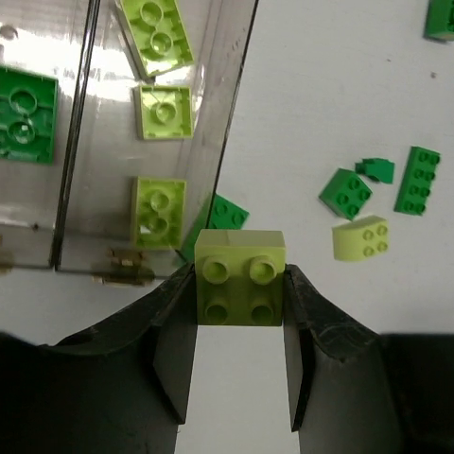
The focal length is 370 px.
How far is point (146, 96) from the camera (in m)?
0.224
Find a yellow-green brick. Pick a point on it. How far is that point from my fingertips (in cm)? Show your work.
Where the fingertips would meet: at (241, 272), depth ≈ 14.9 cm
Yellow-green brick: at (239, 264), depth ≈ 13.0 cm
Ahead = object depth - fingertip depth = 13.0 - 14.9 = -1.9 cm
Right of the fingertips ≈ 0.0 cm
Down from the fingertips ≈ -0.5 cm
Total distance = sqrt(ahead^2 + right^2 + down^2) = sqrt((-1.9)^2 + 0.0^2 + (-0.5)^2) = 2.0 cm
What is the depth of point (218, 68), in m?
0.238
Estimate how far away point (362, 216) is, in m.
0.349
